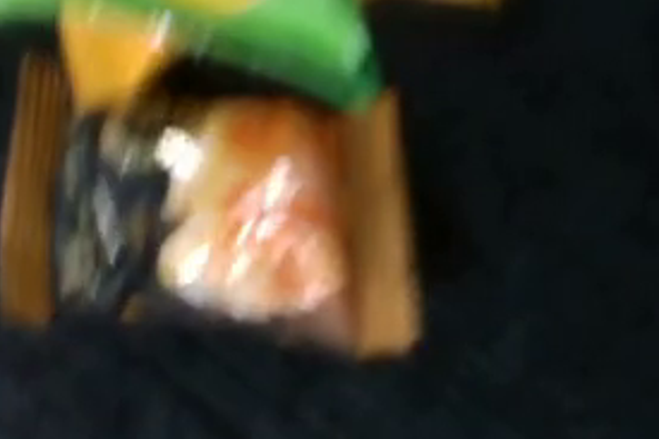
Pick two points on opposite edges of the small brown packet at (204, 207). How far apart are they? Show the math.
Actual span ≈ 8.0 cm
Edges: (6, 188), (411, 228)
Apparent span = sqrt((411 - 6)^2 + (228 - 188)^2) = 407 px
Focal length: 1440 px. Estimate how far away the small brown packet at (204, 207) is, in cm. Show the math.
Distance from the camera = focal length * actual span / apparent span = 1440 * 8.0 / 407 = 28.3 cm
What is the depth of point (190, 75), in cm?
28.2
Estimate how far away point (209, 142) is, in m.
0.268
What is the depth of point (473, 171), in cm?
29.0
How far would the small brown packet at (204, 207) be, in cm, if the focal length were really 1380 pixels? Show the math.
Distance from the camera = focal length * actual span / apparent span = 1380 * 8.0 / 407 = 27.1 cm
